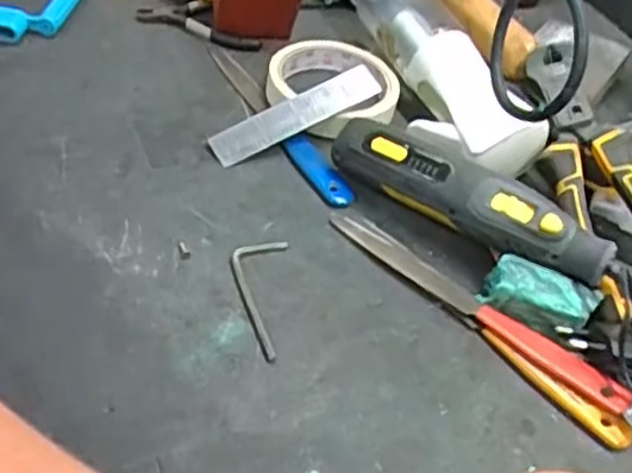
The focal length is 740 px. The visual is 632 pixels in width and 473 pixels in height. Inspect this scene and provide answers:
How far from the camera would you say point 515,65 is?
53.8 cm

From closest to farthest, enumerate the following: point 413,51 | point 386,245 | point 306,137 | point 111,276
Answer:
point 111,276 → point 386,245 → point 306,137 → point 413,51

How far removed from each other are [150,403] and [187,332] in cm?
4.6

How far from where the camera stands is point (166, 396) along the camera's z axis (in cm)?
34.3

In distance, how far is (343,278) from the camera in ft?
1.366

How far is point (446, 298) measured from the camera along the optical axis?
412 mm

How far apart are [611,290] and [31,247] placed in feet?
1.043

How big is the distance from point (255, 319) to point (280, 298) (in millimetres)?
20

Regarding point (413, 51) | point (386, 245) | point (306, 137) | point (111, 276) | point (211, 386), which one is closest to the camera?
point (211, 386)

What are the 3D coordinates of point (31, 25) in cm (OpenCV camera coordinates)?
(-20.8, -15.4, 53.4)

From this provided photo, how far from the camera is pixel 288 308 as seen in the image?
39.5 centimetres

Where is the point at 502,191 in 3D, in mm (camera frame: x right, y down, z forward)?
(103, -25, 413)

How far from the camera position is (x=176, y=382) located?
0.351 m

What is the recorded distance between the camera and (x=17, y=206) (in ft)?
1.355

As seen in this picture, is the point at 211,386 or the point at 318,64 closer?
the point at 211,386

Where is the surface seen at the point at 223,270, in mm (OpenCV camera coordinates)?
(-51, 19, 406)

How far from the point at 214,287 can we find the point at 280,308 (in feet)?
0.122

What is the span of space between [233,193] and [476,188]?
143 mm

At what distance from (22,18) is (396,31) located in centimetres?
26.8

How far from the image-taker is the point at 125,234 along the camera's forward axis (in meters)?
0.411

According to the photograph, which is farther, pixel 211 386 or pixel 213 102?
pixel 213 102

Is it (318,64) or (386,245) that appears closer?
(386,245)

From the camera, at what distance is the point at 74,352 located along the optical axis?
360 mm
